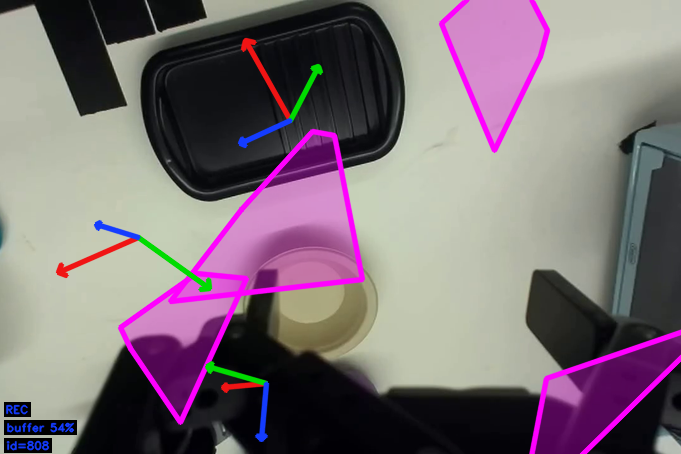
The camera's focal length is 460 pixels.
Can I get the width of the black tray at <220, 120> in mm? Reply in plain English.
Measured across, the black tray at <220, 120> comes to 156 millimeters.
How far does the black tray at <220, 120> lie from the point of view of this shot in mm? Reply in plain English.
Relative to the camera, the black tray at <220, 120> sits at a depth of 484 millimeters.
